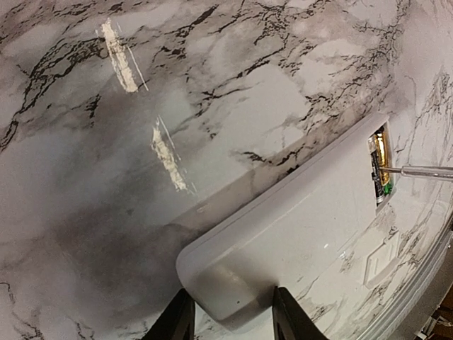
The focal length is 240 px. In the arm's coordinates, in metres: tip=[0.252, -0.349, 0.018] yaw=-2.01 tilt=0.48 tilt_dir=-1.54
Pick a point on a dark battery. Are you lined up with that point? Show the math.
Dark battery: pixel (371, 144)
Spot straight below the gripper: (233, 299)
Gap right in the image ≈ 0.076 m
Gap up in the image ≈ 0.062 m
Image right, in the arm's axes = (cos(yaw), sin(yaw)) = (cos(-2.01), sin(-2.01)) = (-0.425, -0.905)
Image up, in the arm's axes = (-sin(yaw), cos(yaw)) = (0.905, -0.425)
Move = gap right · image right + gap up · image up = 0.076 · (-0.425, -0.905) + 0.062 · (0.905, -0.425) = (0.024, -0.095) m
Goal = tip + move = (0.252, -0.349) + (0.024, -0.095) = (0.276, -0.444) m
Distance to move = √(0.024² + (-0.095)²) = 0.098 m
Lined up (within 0.02 m)? 0.098 ≥ 0.02, so no
